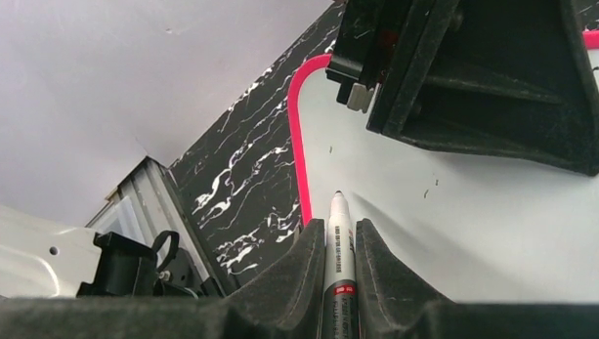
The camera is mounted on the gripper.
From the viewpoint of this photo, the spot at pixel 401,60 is 0.116 m away.
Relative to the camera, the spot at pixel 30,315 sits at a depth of 0.036 m.
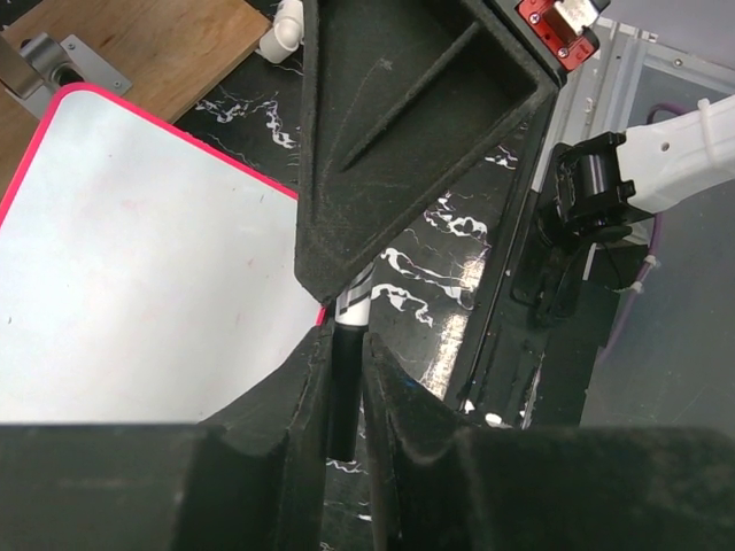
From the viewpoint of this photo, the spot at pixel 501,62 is 0.120 m away.
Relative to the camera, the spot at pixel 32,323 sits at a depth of 0.345 m.
